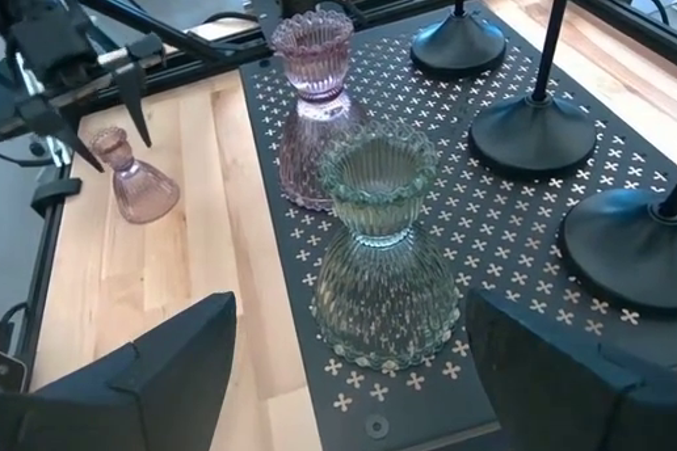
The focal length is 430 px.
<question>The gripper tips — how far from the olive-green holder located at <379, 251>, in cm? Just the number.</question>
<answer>5.1</answer>
